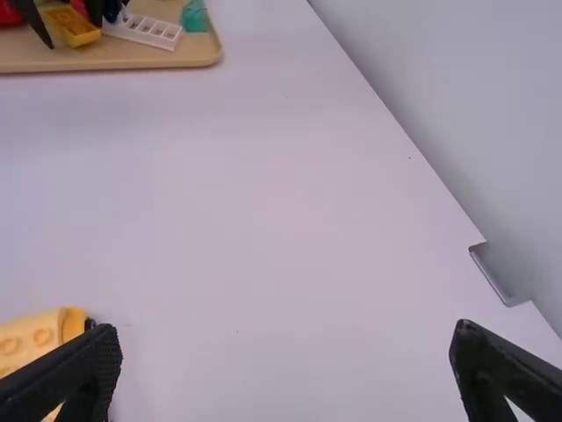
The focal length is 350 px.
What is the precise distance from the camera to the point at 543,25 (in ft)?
0.972

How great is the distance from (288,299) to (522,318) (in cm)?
21.9

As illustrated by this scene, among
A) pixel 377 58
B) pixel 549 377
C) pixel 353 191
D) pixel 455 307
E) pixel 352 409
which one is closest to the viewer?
pixel 549 377

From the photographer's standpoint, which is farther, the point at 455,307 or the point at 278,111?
the point at 278,111

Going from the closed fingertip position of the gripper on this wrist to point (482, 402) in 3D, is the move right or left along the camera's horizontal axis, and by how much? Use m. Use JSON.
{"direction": "right", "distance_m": 0.047}

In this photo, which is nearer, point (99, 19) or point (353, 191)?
point (353, 191)

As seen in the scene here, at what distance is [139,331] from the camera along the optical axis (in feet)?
0.803

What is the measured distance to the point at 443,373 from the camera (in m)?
0.268

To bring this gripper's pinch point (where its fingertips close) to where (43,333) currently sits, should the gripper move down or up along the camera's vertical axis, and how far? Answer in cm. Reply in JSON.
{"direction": "down", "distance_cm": 3.4}

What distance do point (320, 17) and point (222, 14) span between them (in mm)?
192

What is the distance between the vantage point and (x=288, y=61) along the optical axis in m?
0.485

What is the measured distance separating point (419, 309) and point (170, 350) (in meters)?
0.205

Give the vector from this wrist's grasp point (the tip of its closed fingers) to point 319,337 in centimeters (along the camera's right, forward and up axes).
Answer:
(2.8, 17.1, -5.9)

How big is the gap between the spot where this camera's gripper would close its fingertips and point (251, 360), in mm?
169

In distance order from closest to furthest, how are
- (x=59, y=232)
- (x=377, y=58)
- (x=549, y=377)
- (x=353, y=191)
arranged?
(x=549, y=377) → (x=59, y=232) → (x=353, y=191) → (x=377, y=58)

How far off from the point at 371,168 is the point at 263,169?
12.4 centimetres

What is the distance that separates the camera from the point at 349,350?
265mm

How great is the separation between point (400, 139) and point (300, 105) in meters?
0.133

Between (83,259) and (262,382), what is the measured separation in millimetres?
166

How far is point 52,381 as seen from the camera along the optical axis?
0.069 metres

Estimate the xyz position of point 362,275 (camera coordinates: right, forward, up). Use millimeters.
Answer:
(71, 305, -54)

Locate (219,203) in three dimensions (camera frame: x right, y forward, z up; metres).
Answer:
(-0.059, 0.322, 0.011)

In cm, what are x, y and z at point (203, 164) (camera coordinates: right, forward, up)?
(-7.9, 34.6, 5.0)

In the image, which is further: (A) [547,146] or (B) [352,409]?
(A) [547,146]

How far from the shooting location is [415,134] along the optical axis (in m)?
0.453

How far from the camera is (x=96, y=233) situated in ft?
0.926

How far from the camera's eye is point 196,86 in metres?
0.415
